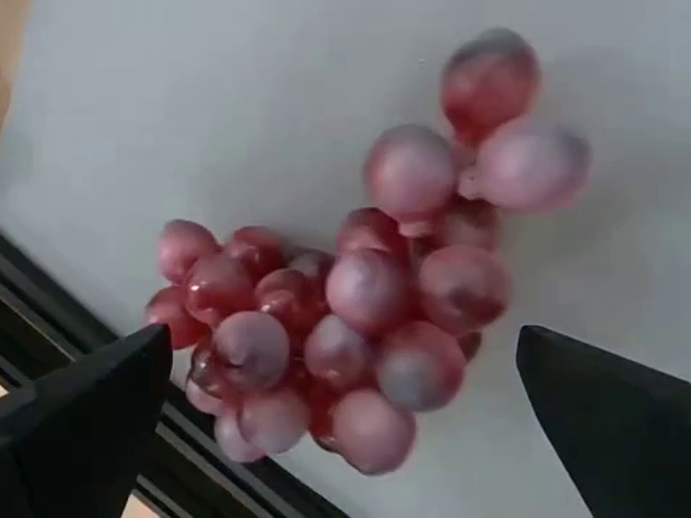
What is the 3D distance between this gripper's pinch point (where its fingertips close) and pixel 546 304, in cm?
5.7

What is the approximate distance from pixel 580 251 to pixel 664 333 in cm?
3.1

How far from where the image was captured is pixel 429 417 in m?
0.156

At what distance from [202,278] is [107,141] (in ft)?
0.211

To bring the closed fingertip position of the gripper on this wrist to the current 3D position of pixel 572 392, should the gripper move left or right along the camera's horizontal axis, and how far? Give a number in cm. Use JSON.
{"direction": "right", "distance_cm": 4.3}

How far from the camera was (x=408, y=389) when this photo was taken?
9.1cm

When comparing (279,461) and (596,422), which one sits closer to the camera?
(596,422)

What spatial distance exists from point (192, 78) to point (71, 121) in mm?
46

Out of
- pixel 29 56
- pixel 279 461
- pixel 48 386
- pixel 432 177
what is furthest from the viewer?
pixel 279 461

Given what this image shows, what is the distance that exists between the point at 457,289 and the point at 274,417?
49 mm

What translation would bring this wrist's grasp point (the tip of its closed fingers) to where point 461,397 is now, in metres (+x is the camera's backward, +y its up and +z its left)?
(-0.040, -0.024, -0.036)

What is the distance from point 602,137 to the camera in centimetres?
10.8

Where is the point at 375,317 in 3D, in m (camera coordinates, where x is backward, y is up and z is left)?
(-0.093, -0.012, -0.006)

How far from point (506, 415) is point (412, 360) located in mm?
74

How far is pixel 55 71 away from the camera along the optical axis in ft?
0.428

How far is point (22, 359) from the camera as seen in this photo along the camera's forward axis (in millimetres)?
185

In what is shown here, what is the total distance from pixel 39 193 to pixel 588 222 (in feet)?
0.551

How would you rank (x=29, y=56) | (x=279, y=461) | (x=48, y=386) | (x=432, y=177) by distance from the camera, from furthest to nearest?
(x=279, y=461) > (x=29, y=56) > (x=432, y=177) > (x=48, y=386)

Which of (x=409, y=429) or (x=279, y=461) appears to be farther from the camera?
(x=279, y=461)

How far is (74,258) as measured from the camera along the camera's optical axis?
0.536ft

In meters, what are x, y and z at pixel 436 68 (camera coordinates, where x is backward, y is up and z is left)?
(-0.109, 0.044, -0.021)

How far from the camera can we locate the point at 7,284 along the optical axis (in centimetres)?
16.1

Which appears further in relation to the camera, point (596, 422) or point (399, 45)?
point (399, 45)

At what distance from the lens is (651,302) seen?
122mm

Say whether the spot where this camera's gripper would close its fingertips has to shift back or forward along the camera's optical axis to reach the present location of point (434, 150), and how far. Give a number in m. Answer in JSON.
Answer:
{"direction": "back", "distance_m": 0.021}

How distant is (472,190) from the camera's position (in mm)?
93

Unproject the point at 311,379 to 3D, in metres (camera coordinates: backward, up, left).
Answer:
(-0.105, -0.027, 0.008)
